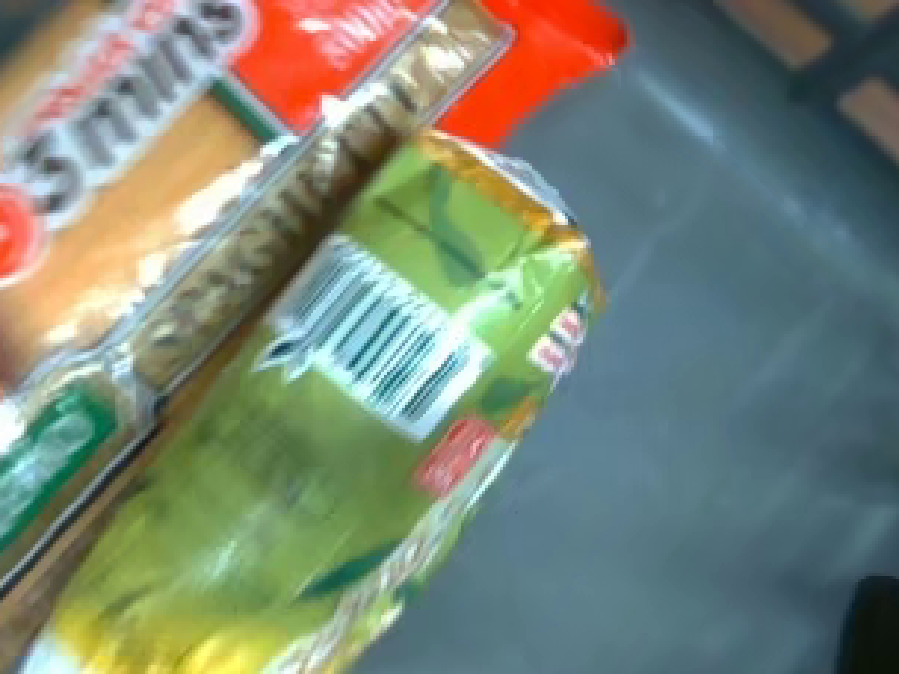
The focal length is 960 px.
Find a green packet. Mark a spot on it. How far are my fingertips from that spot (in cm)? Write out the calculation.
Where the fingertips would meet: at (327, 631), depth ≈ 9.5 cm
Green packet: at (270, 545), depth ≈ 15.6 cm
Ahead = object depth − fingertip depth = 15.6 − 9.5 = 6.1 cm
Right of the fingertips ≈ -1.0 cm
Down from the fingertips ≈ 0.8 cm
Total distance = √(ahead² + right² + down²) = √(6.1² + (-1.0)² + 0.8²) = 6.2 cm
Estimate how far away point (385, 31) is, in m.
0.189
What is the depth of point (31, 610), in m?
0.183
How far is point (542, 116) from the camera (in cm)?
21.8
